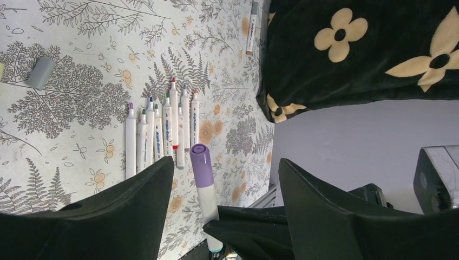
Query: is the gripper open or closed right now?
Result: the gripper is open, with a gap between its two fingers.
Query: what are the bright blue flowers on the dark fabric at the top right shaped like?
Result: those flowers are cream or beige, not blue, with rounded or pointed petals
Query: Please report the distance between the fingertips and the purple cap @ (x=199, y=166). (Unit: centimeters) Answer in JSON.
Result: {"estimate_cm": 1.8}
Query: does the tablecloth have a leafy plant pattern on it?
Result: yes, it has leaves and branches
